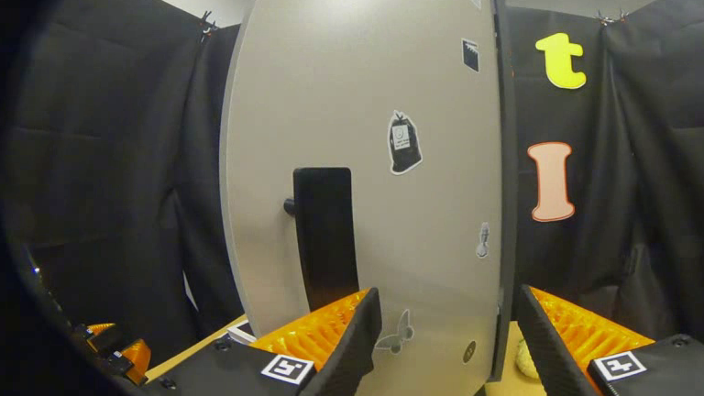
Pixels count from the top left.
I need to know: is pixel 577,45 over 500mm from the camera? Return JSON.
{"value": true}
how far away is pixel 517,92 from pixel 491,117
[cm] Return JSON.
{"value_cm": 68.8}
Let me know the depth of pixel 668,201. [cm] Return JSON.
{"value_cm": 49.5}
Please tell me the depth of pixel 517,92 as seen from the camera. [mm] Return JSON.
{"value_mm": 835}
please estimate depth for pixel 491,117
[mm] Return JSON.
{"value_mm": 342}
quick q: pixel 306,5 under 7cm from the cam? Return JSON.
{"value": false}
